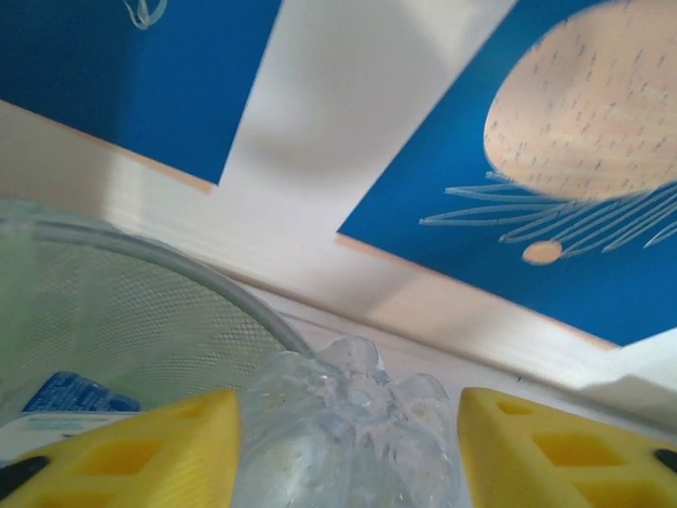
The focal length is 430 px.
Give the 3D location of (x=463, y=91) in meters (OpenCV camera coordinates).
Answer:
(0.087, -0.114, 0.294)

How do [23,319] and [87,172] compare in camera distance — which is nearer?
[23,319]

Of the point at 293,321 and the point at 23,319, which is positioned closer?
the point at 23,319

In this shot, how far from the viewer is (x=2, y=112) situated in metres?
0.358

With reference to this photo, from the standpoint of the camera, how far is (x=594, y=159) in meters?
0.324

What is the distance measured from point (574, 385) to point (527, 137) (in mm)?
494

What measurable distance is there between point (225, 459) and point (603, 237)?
411 mm

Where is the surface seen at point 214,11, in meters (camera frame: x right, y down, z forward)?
(-0.080, -0.156, 0.272)

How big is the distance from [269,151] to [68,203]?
24.1 centimetres

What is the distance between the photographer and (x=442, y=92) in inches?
11.69

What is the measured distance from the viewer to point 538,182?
13.73 inches

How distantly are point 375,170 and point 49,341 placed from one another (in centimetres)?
25.8

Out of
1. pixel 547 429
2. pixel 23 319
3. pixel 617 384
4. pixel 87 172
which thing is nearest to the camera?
pixel 547 429

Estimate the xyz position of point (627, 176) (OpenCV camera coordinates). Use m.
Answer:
(0.231, -0.062, 0.333)

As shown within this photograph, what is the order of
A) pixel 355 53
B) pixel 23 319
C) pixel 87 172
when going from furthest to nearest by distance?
pixel 87 172 > pixel 355 53 > pixel 23 319

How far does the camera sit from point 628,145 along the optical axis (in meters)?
0.311

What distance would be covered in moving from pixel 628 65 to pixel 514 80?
69 millimetres

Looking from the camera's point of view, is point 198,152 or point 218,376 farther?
point 198,152

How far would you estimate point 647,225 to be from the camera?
0.372 meters

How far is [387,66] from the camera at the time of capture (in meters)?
0.287

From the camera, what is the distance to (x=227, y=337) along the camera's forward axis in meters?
0.190

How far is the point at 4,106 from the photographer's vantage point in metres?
0.352

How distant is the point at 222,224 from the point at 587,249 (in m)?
0.365
